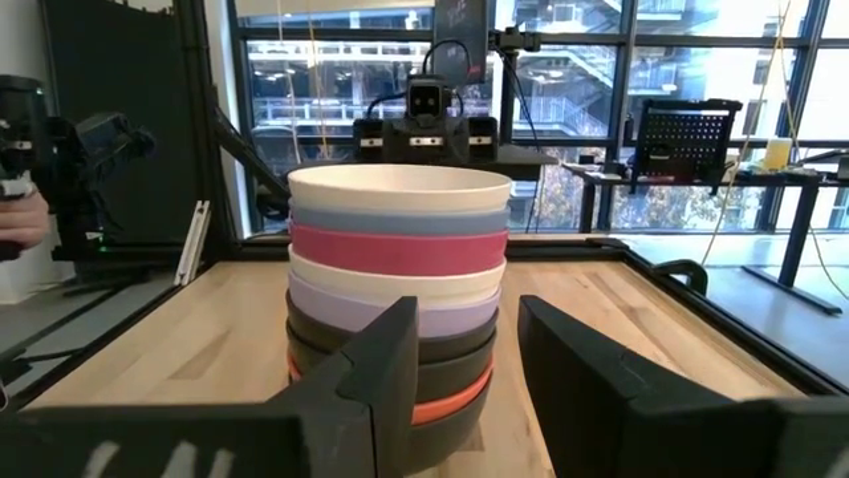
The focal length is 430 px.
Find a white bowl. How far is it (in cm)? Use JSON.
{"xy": [482, 194], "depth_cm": 23.4}
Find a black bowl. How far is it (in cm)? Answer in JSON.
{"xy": [441, 349], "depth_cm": 23.9}
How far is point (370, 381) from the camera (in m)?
0.06
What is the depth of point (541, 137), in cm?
377.1
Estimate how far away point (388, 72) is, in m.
3.52
